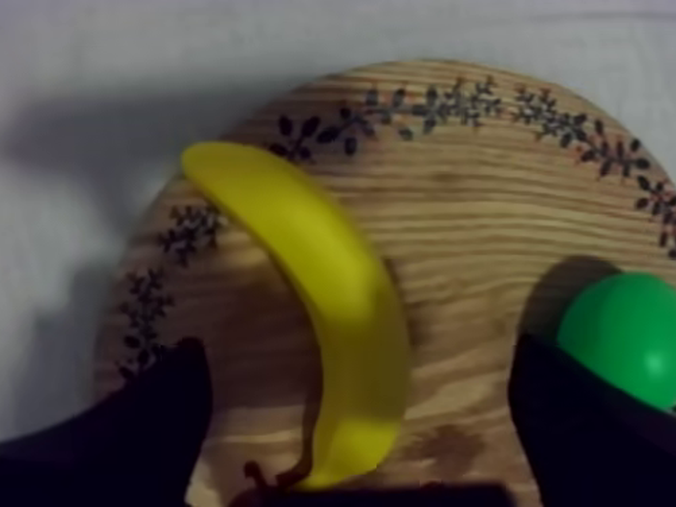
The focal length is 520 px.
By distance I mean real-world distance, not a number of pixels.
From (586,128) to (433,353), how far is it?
130 millimetres

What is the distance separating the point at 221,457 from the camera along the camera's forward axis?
0.217 meters

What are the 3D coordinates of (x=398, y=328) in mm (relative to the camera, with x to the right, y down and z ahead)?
(22, 27, 188)

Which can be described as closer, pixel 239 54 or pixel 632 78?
pixel 239 54

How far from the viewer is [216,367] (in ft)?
0.703

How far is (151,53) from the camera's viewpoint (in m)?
0.210

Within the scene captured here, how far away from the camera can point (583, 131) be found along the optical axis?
0.738 feet

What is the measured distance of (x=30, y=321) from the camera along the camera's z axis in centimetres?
20.7

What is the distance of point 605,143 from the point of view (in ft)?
0.742

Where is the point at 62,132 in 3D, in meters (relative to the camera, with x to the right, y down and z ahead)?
(-0.123, -0.054, 0.206)

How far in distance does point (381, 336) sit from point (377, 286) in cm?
1.8

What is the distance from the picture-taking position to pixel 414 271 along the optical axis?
22.5cm

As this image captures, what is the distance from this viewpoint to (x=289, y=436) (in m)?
0.223

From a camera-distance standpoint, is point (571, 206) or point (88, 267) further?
point (571, 206)

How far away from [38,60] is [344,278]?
175mm

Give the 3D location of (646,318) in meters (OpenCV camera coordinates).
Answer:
(0.124, 0.026, 0.182)

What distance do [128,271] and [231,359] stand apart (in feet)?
0.186

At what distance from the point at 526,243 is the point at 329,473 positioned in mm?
135

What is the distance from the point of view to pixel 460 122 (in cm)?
21.8

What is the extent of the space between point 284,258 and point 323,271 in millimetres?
14
